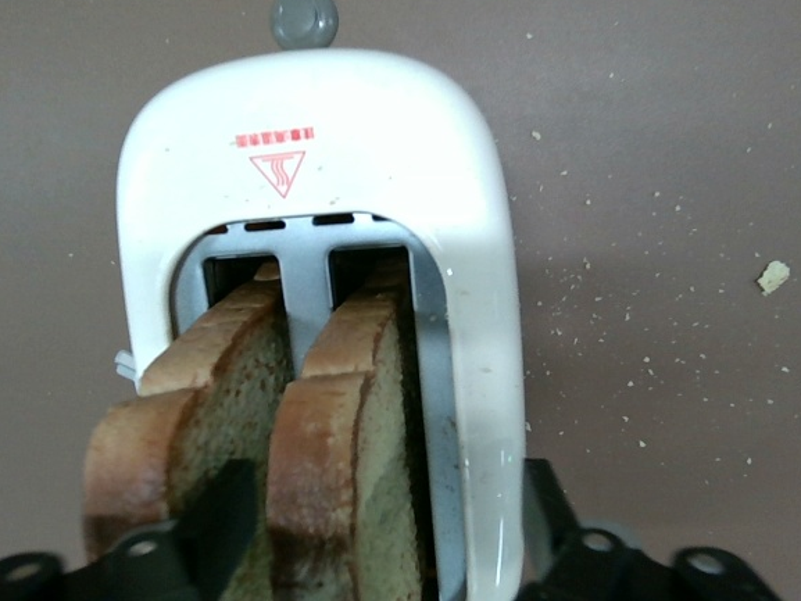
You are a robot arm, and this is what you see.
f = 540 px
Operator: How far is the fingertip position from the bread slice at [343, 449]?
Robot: About 51 millimetres.
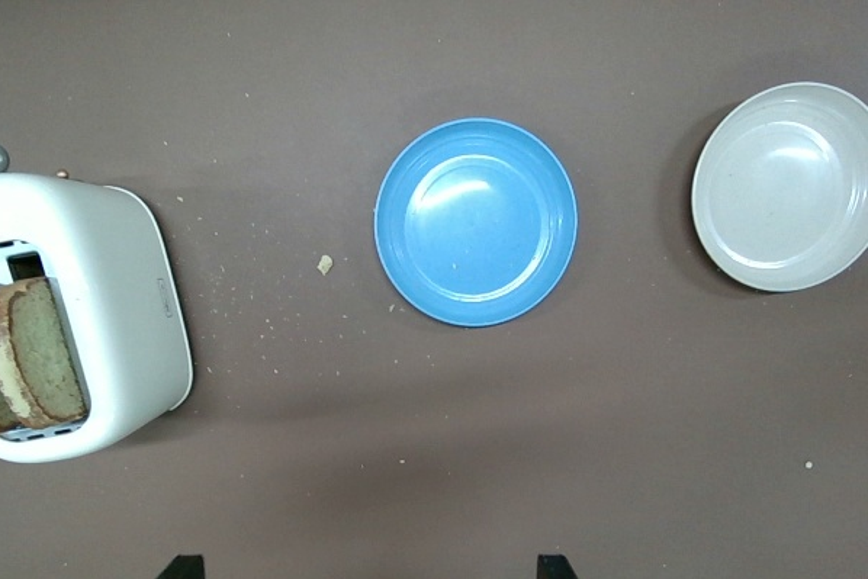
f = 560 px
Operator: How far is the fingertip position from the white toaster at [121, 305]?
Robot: About 379 millimetres.
